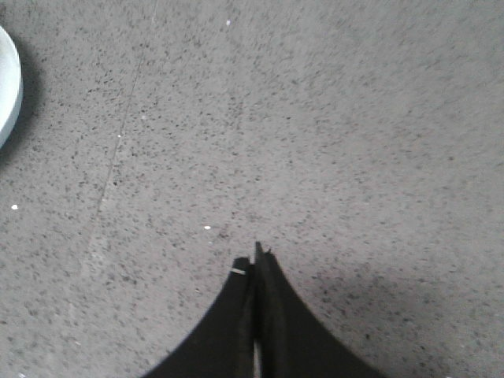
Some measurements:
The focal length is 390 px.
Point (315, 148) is 0.0cm above the counter.
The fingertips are 12.2cm off the counter.
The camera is 24.1cm above the counter.
